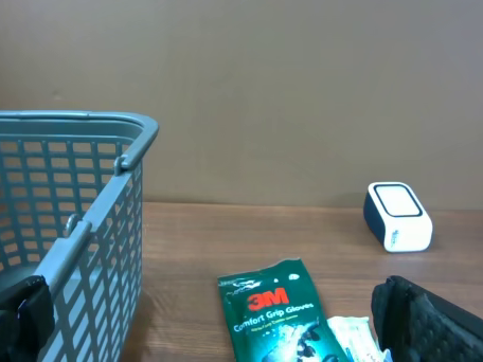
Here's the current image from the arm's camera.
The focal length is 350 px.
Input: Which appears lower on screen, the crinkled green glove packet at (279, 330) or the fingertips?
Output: In the 2D image, the crinkled green glove packet at (279, 330) appears lower than the fingertips.
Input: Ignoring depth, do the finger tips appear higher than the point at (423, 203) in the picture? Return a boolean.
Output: False.
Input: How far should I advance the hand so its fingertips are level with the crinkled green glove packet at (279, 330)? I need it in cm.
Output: 23.4 centimeters in the pointing direction.
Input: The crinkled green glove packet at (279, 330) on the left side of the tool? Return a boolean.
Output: False
